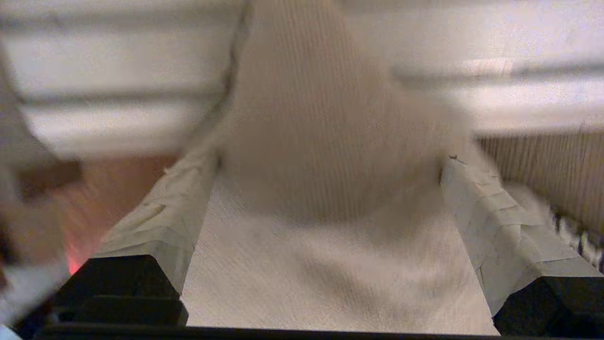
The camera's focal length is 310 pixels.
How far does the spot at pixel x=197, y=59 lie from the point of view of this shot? 226 mm
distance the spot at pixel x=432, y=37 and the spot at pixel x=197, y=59 167 mm
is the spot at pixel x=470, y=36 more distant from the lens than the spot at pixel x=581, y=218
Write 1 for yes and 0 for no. 0
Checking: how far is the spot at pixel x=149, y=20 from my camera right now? 218 mm
